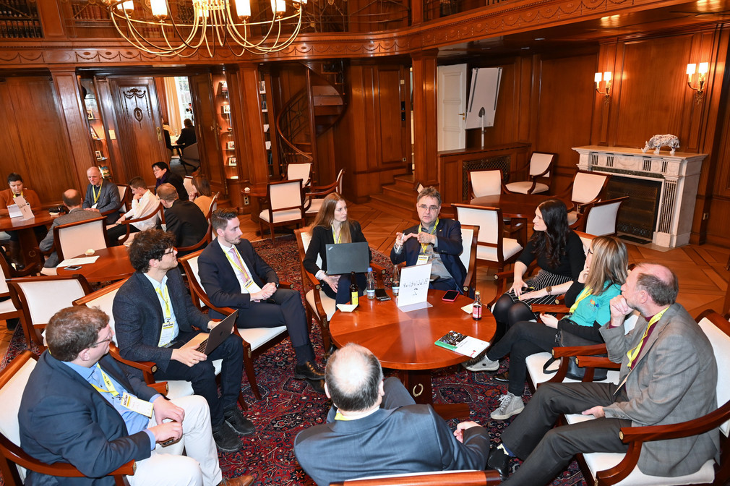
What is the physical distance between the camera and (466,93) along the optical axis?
9180mm

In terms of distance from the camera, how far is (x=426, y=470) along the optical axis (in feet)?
5.46

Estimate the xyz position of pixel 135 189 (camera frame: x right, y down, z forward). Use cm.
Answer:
(-294, -68, 597)

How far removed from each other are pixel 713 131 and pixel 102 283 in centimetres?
809

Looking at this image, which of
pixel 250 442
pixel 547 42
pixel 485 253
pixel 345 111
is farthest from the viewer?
pixel 345 111

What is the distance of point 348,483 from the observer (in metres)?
1.47

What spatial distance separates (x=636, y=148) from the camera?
704cm

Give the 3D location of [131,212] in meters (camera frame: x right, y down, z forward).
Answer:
(-3.06, -0.40, 6.10)

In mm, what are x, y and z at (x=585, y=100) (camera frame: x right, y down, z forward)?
(3739, -2417, 7895)

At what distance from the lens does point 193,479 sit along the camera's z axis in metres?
2.16

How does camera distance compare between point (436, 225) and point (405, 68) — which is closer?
point (436, 225)

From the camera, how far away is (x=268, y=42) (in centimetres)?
758

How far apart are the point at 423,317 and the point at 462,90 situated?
7220mm

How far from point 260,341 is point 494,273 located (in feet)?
10.8

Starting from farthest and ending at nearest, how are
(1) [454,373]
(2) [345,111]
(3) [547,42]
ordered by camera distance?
(2) [345,111] > (3) [547,42] > (1) [454,373]

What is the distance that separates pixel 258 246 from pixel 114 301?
4.49 metres

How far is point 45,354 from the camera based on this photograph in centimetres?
206

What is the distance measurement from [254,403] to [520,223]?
146 inches

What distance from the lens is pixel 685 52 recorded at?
6.31 m

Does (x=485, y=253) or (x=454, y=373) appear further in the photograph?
(x=485, y=253)

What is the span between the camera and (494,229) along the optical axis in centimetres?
482

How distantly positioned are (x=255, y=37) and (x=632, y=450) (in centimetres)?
830
